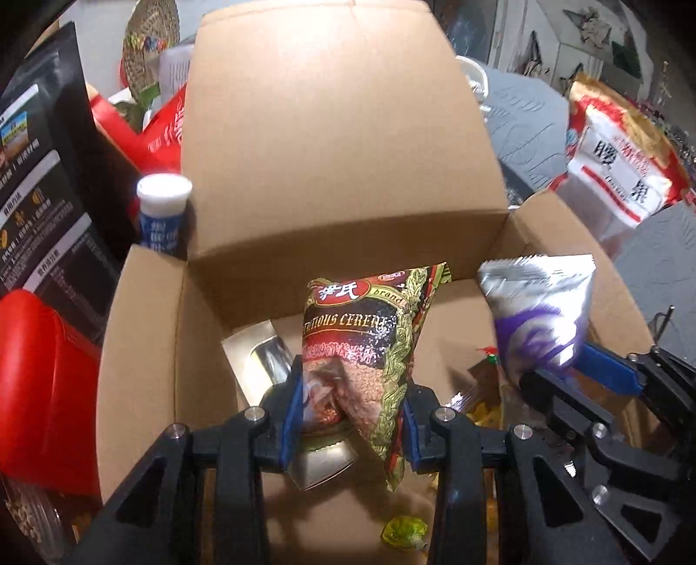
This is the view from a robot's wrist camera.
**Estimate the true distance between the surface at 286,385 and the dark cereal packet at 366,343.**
1.3 inches

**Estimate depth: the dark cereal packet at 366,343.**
3.5 inches

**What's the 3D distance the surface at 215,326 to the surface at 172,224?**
3.0 inches

